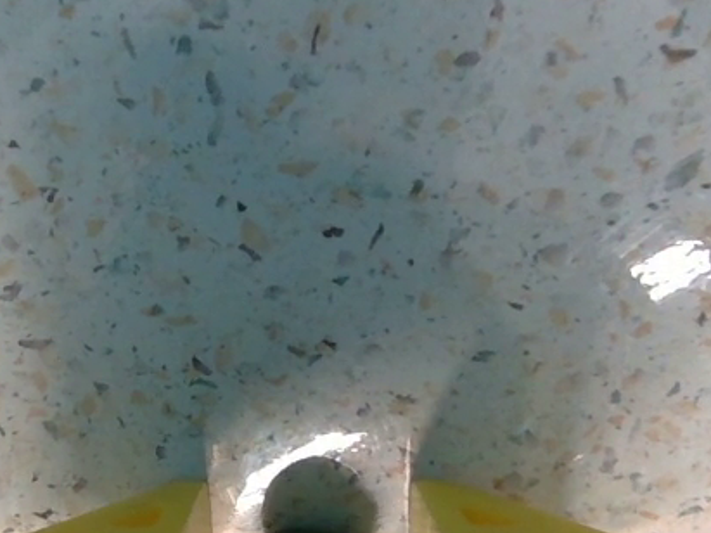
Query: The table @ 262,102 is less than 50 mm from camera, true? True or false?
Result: False.
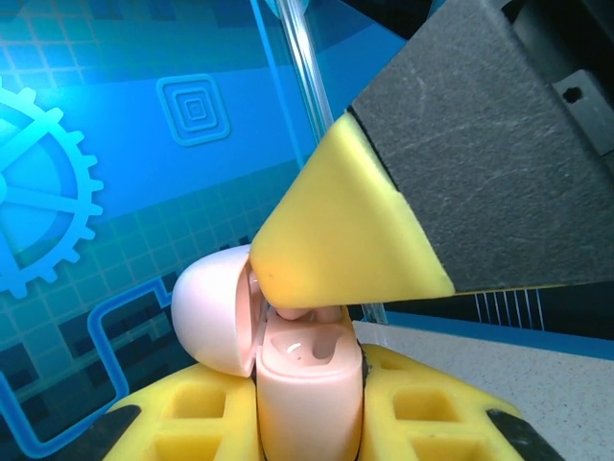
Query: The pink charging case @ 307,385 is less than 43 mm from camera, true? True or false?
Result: False.
